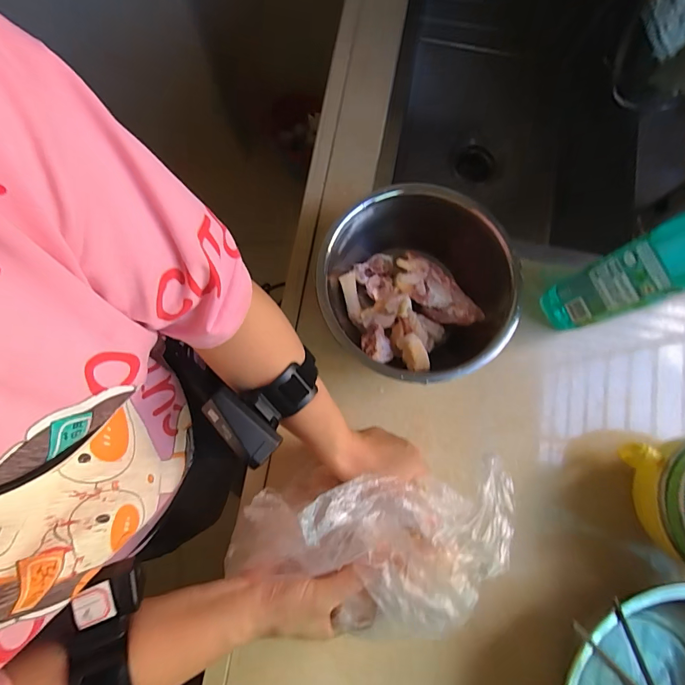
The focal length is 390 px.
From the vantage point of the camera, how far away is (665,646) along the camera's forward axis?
0.437 metres

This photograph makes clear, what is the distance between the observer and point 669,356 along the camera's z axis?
3.611 feet

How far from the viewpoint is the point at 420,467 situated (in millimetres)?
378

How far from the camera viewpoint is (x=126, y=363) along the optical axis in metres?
0.256

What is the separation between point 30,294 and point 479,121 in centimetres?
93.8

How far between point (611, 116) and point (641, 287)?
2.060 ft

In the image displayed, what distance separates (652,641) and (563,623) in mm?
105

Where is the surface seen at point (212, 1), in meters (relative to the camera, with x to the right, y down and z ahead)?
(-0.371, -0.970, 1.112)

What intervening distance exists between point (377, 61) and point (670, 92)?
1.133 feet

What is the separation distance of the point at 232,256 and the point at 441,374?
0.232m

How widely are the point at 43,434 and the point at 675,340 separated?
1.397 metres

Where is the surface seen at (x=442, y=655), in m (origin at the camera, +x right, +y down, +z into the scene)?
(0.111, 0.346, 0.433)

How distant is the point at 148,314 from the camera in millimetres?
261

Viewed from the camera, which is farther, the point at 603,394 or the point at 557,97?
the point at 603,394

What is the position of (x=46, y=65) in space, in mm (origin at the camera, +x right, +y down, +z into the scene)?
(-133, -125, 176)

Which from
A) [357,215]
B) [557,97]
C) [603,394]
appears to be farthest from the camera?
[603,394]

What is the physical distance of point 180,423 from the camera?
0.400m

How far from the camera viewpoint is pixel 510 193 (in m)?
0.905

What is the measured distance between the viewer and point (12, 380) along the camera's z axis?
0.184 meters

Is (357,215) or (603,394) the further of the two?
(603,394)

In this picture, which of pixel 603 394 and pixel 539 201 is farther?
pixel 603 394

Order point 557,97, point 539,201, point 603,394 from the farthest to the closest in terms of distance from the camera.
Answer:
point 603,394 → point 539,201 → point 557,97

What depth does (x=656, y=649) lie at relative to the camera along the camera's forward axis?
434 mm
